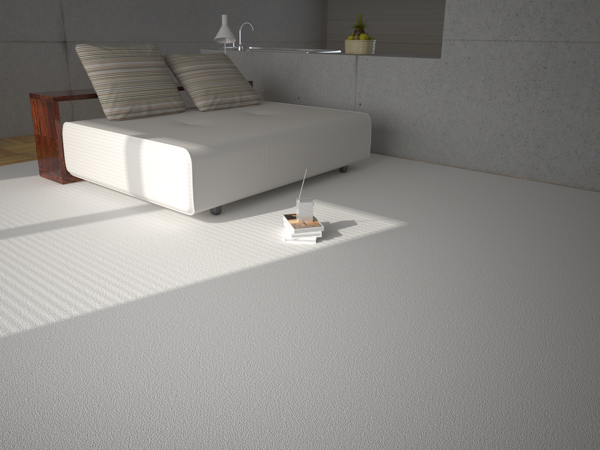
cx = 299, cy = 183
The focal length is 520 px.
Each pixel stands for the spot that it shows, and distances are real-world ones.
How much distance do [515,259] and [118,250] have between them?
2273 mm

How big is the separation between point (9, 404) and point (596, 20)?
4496 millimetres

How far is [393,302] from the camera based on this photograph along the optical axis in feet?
8.01

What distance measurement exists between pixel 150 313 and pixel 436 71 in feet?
12.1

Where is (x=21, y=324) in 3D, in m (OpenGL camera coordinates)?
(-1.19, -0.60, -2.21)

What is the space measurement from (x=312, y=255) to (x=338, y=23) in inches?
323

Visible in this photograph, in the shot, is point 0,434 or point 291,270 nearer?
point 0,434

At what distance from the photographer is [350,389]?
6.02ft

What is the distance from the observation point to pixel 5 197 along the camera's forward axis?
390cm

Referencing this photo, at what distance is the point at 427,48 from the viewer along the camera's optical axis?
9236 millimetres

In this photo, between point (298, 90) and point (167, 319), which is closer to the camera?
point (167, 319)

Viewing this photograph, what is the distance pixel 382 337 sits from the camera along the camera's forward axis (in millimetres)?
2160

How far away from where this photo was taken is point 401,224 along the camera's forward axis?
3.47 meters

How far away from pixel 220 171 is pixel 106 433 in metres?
1.99

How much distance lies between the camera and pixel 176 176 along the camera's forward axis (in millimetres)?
3297

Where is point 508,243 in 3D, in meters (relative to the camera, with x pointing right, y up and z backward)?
(1.27, -0.37, -3.17)

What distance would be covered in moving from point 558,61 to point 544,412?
3.36 meters

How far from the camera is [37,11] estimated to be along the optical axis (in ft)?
20.1

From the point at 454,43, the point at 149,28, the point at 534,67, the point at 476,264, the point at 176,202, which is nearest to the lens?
the point at 476,264

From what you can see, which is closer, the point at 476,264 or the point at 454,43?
the point at 476,264

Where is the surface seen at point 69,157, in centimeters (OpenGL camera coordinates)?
(-185, 21, -415)

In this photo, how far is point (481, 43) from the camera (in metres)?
4.63

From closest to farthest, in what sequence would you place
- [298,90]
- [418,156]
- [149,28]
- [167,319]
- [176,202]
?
[167,319] → [176,202] → [418,156] → [298,90] → [149,28]
